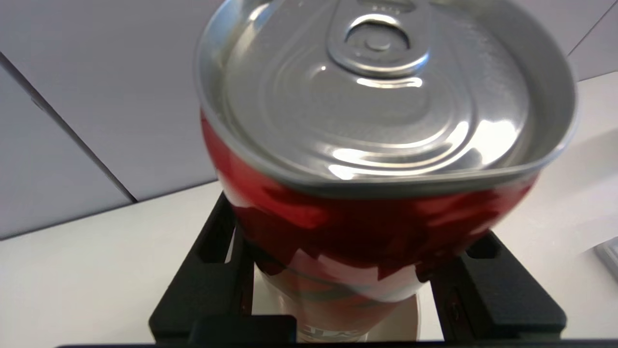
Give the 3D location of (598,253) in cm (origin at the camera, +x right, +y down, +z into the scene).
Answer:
(24.6, 6.8, 26.0)

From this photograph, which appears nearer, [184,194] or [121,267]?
[121,267]

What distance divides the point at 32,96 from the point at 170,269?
0.147m

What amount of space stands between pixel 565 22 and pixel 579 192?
6.19 inches

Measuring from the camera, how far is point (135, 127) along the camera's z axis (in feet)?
0.632

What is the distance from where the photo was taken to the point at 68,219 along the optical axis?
25.4cm

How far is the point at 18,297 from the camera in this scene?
22.8cm

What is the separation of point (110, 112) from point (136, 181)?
8.0cm

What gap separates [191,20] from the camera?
0.149 metres

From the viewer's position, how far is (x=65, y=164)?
20.0 centimetres

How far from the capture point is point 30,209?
0.226m

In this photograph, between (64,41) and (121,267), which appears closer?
(64,41)

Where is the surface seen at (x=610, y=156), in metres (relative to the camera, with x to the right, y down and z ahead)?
(0.314, -0.016, 0.319)

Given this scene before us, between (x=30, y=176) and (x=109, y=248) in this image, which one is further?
(x=109, y=248)

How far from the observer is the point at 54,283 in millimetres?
234

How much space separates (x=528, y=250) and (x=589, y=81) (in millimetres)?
256

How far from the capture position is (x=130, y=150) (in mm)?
208

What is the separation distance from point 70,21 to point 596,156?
0.446m

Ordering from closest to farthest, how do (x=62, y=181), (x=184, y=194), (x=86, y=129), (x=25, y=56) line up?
(x=25, y=56) < (x=86, y=129) < (x=62, y=181) < (x=184, y=194)

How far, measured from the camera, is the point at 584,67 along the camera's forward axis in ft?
1.081

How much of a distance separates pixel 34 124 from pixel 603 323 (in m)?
0.401

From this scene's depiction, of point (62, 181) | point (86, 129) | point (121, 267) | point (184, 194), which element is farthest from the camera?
point (184, 194)

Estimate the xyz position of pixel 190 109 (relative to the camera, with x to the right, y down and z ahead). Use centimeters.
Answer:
(-7.2, -3.9, 19.5)
